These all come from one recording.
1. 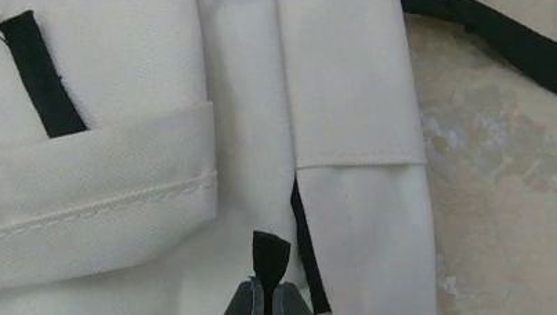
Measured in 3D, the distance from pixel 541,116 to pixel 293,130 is 13.9 cm.
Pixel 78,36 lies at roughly 20.4 cm from the camera.
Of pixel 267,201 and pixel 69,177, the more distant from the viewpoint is pixel 267,201.
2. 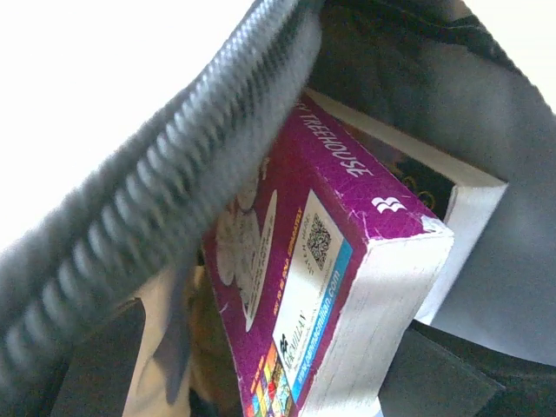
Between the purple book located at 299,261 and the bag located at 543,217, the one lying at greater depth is the bag.
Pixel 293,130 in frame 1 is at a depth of 19.8 cm.
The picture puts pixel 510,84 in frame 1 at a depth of 28.0 cm.
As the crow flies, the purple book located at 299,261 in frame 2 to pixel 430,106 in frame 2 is 9.3 cm.
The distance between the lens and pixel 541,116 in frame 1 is 27.5 cm.
